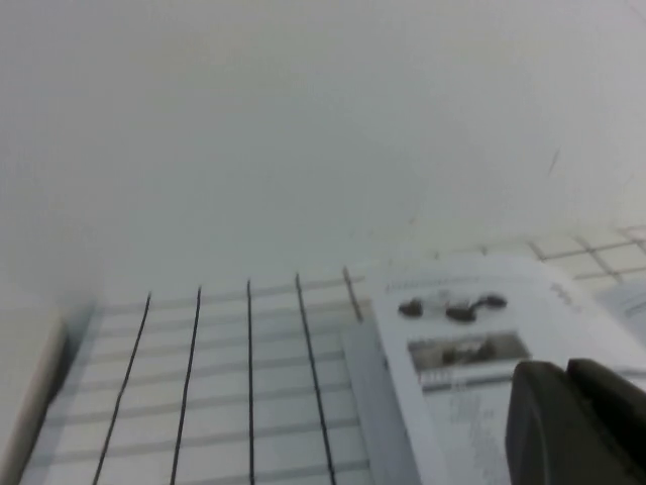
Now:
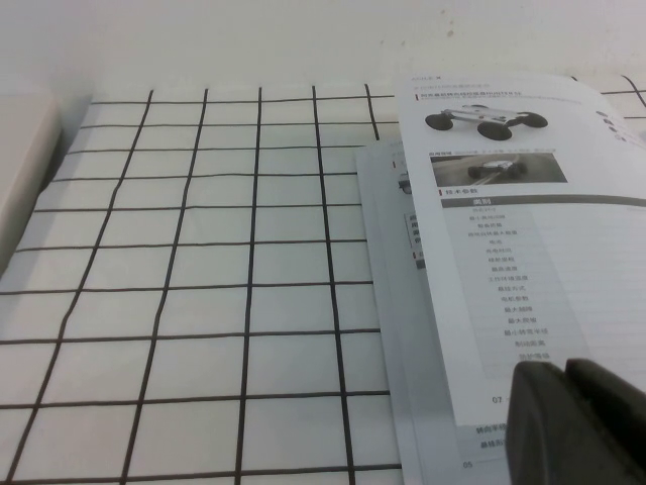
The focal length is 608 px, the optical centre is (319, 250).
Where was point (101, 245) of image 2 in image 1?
[108, 453]
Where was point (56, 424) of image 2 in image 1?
out of view
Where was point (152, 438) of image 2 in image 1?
out of view
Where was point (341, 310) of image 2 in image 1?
out of view
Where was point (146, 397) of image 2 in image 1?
out of view
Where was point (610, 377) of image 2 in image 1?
on the gripper
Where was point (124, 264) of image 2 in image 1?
[130, 473]
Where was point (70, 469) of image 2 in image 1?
out of view
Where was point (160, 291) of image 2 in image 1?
out of view
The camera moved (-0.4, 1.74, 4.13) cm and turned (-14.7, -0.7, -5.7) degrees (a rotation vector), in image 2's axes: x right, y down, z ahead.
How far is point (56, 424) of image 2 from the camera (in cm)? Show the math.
In image 1: out of view, so can't triangulate
Depth: about 29.5 cm
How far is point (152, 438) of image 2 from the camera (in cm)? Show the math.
In image 1: out of view, so can't triangulate
Depth: about 28.8 cm
